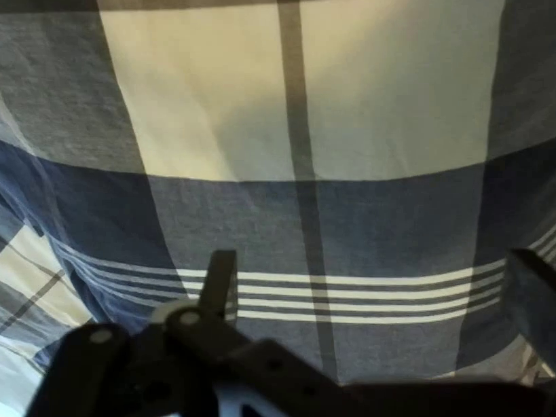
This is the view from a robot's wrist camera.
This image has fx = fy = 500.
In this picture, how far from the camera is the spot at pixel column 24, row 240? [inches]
approximately 25.6 in

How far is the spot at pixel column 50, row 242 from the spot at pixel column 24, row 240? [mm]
approximately 365 mm

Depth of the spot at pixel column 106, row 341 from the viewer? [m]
approximately 0.105 m

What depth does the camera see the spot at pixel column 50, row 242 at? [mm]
approximately 332 mm

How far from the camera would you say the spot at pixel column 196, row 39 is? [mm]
approximately 189 mm

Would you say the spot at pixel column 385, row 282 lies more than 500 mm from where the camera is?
no

